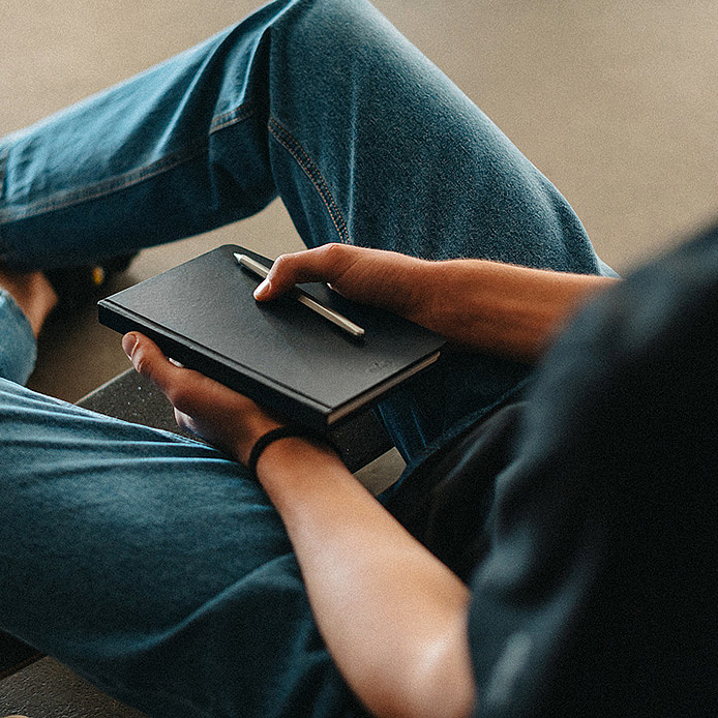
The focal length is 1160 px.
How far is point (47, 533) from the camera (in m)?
0.711
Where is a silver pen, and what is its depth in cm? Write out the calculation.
Location: (304, 298)
Edge pixels: (235, 255), (361, 335)
Apparent size = sqrt((361 - 235)**2 + (335 - 255)**2) = 149 px
Physical size ~ 10.2 cm
Depth = focal length * physical size / apparent size = 1160 * 10.2 / 149 = 79.4 cm
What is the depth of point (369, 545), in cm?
66.6
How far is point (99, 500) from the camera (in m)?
0.725
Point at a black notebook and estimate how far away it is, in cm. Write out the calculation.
Location: (271, 339)
Edge pixels: (102, 300), (418, 371)
Apparent size = sqrt((418 - 102)**2 + (371 - 300)**2) = 324 px
Physical size ~ 21.7 cm
Depth = focal length * physical size / apparent size = 1160 * 21.7 / 324 = 77.7 cm
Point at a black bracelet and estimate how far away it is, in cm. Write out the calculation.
Location: (279, 436)
Edge pixels: (249, 452), (328, 439)
Apparent size = sqrt((328 - 249)**2 + (452 - 439)**2) = 80 px
Physical size ~ 5.2 cm
Depth = focal length * physical size / apparent size = 1160 * 5.2 / 80 = 75.4 cm
